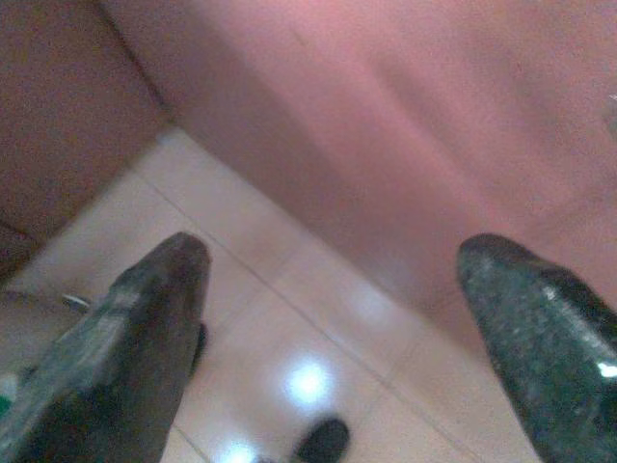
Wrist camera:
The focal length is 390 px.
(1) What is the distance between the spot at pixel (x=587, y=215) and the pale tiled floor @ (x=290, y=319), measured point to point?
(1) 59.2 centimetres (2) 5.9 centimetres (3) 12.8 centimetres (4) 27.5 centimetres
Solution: (1)
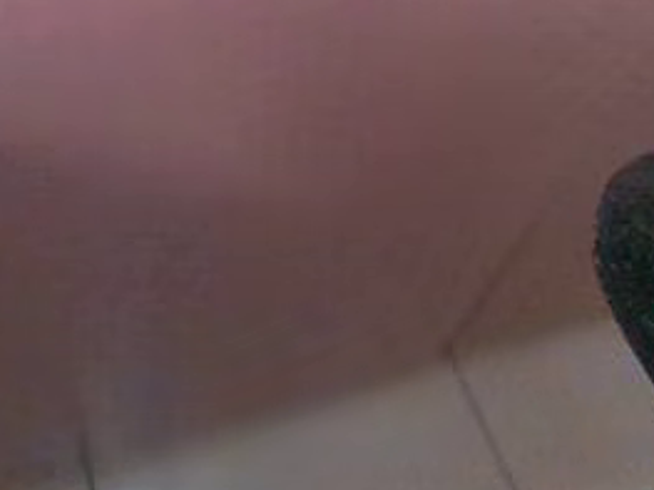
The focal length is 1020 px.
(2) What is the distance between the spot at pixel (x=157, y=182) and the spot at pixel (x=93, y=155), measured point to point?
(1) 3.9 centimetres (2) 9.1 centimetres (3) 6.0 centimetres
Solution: (1)
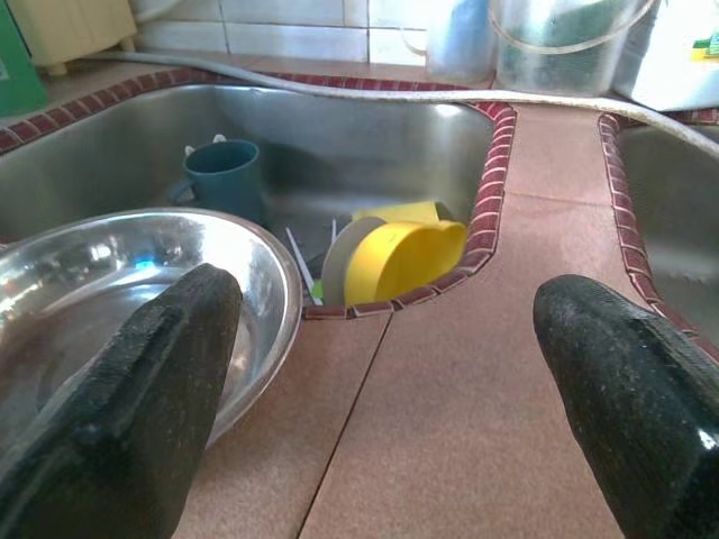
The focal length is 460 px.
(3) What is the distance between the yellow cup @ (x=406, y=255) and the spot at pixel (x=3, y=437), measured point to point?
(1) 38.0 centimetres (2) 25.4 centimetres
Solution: (2)
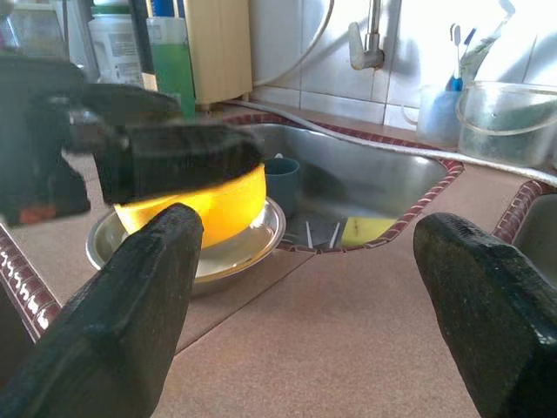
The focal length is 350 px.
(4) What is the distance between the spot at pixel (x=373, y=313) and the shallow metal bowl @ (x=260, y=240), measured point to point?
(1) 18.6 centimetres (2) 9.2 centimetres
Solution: (2)
